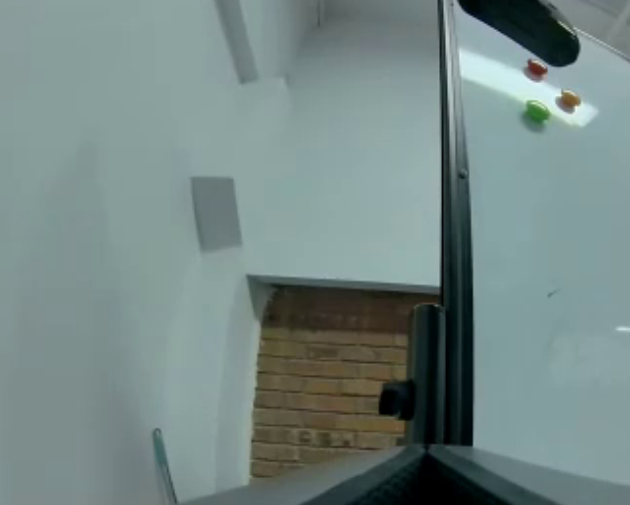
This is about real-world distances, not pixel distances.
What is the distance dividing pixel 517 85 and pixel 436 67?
54.37 inches

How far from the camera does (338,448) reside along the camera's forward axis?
83.8cm

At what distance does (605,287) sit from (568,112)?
217mm

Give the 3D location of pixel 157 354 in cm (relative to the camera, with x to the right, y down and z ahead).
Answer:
(-42.9, 25.0, 77.6)

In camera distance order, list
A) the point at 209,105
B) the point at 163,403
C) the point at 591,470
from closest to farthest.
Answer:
the point at 591,470
the point at 163,403
the point at 209,105

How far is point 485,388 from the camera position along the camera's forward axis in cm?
14.4

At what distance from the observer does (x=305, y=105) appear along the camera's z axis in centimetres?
130.5

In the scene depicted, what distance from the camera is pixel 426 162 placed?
110.1cm

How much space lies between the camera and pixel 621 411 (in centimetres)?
11.6

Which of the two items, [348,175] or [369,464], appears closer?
[369,464]

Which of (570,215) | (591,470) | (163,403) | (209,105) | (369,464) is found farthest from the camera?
(209,105)

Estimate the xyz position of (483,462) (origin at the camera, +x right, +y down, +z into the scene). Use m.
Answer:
(0.048, 0.065, 0.066)

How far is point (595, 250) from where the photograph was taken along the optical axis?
172mm

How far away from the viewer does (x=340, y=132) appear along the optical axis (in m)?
1.212

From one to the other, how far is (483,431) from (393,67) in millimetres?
1636

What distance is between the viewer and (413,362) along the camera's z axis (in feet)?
0.492

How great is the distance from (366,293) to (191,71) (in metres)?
0.887

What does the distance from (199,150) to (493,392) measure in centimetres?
102.3

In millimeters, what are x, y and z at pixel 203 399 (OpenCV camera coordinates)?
(-335, 394, 801)

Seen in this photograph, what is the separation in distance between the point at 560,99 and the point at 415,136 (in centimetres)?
96.1

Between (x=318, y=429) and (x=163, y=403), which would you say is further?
(x=318, y=429)

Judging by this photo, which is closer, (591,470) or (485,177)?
(591,470)

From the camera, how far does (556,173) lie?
20.8 cm
